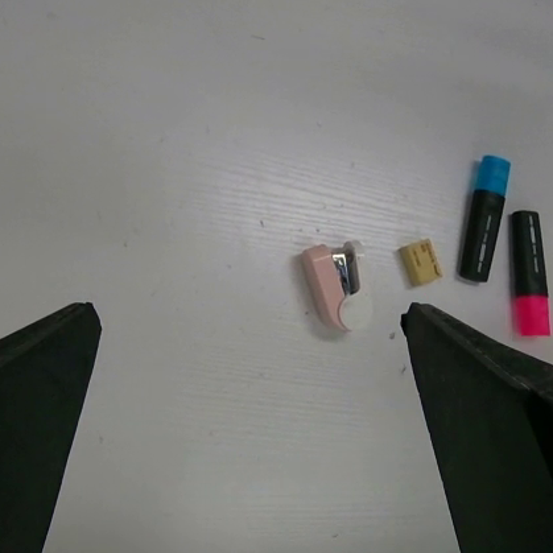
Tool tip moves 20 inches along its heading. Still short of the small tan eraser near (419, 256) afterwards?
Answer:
no
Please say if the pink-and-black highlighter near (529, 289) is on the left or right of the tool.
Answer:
right
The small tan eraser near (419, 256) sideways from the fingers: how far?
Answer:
right by 4.7 inches
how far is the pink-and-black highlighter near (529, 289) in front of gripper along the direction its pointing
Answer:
about 6.3 inches
